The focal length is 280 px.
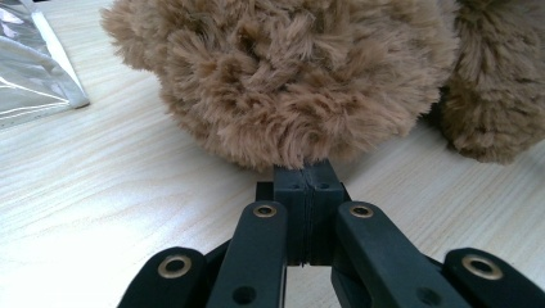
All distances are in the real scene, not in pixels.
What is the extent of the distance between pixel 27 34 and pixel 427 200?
356 mm

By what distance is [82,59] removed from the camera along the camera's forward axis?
0.238m

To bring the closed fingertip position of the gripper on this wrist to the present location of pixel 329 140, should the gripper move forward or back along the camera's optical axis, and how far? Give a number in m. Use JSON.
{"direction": "back", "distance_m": 0.022}

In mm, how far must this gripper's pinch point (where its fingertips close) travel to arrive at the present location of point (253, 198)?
41

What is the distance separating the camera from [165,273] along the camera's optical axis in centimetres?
5.5

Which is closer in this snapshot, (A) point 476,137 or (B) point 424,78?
(B) point 424,78

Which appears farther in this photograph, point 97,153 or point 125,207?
point 97,153

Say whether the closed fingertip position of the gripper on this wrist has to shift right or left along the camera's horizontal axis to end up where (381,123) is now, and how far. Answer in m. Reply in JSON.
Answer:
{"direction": "right", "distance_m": 0.024}

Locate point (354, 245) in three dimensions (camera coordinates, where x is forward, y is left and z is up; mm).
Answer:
(63, -19, -21)

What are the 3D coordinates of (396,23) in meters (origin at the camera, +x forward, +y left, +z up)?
(0.080, -0.036, 0.038)

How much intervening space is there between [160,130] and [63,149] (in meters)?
0.055

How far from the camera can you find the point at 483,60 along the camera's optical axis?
0.136m

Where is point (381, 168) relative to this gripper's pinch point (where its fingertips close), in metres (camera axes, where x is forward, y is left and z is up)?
(0.049, -0.053, -0.002)

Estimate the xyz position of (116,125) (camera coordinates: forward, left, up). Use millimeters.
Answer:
(180, 101, 18)

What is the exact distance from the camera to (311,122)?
88 millimetres

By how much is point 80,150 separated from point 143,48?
0.100 meters

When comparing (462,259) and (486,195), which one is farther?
(486,195)

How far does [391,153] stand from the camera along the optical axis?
170 mm

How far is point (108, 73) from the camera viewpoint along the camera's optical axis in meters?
0.223

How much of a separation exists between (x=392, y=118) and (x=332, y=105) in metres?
0.021

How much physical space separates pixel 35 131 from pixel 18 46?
0.050 metres

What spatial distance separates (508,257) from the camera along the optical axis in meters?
0.126

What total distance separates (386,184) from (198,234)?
102mm

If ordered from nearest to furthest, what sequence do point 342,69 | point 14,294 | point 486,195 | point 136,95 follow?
point 342,69 < point 14,294 < point 486,195 < point 136,95

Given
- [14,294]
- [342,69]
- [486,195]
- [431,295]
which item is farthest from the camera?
[486,195]

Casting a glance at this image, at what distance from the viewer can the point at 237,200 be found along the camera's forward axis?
14.3cm

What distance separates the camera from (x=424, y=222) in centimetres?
13.7
